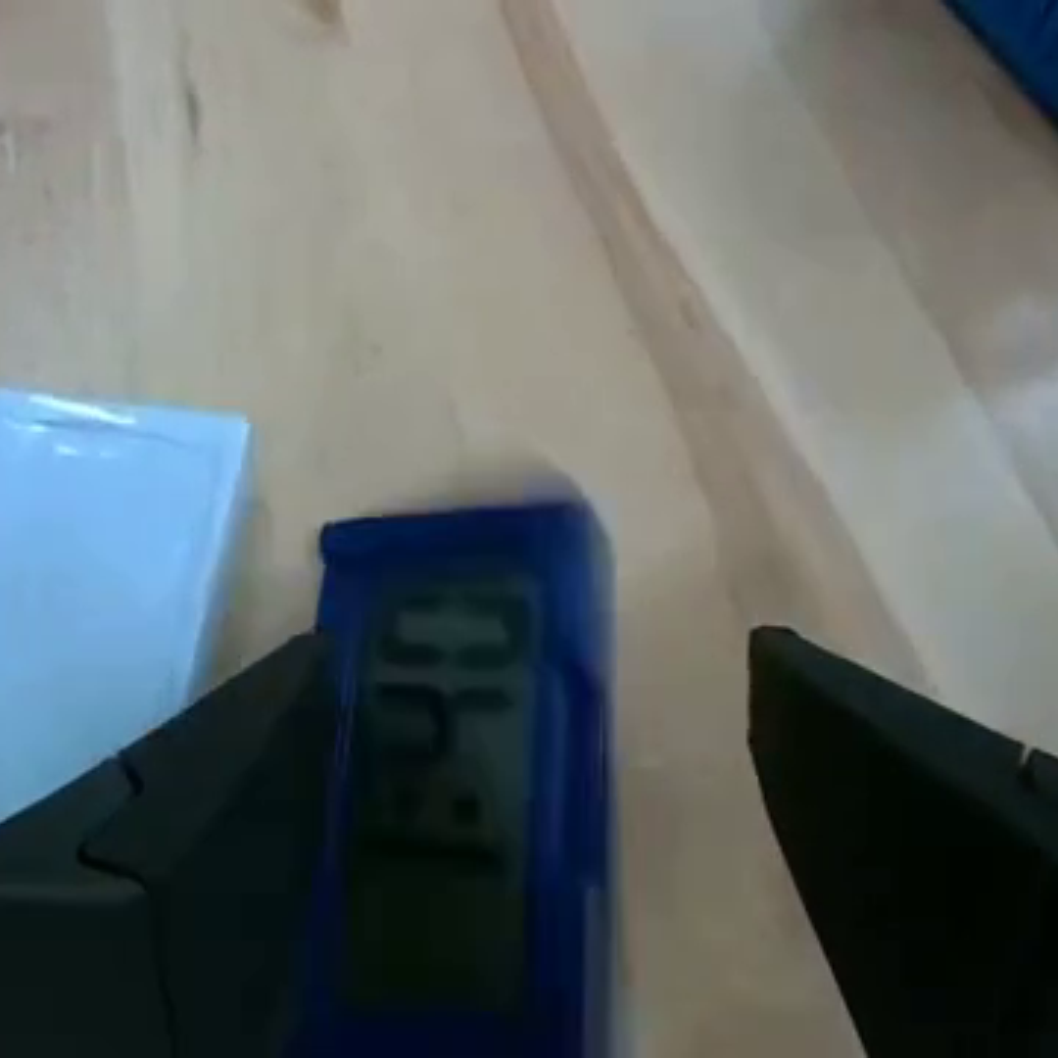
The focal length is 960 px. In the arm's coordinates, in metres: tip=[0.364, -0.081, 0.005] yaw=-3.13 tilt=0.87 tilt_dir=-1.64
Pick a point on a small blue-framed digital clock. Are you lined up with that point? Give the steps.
Small blue-framed digital clock: at (465, 877)
Where the gripper would land, going straight down: (564, 689)
Offset right in the picture: about -0.010 m
Offset up in the picture: about -0.020 m
Picture right, in the arm's axes = (cos(yaw), sin(yaw)) = (cos(-3.13), sin(-3.13)) = (-1.000, -0.012)
Picture up, in the arm's axes = (-sin(yaw), cos(yaw)) = (0.012, -1.000)
Move = offset right * picture right + offset up * picture up = -0.010 * (-1.000, -0.012) + (-0.020) * (0.012, -1.000) = (0.010, 0.020) m
Goal = tip + move = (0.364, -0.081) + (0.010, 0.020) = (0.374, -0.061) m
Distance to move = sqrt(0.010^2 + 0.020^2) = 0.022 m
Lined up (within 0.02 m)? 0.022 >= 0.02, so no
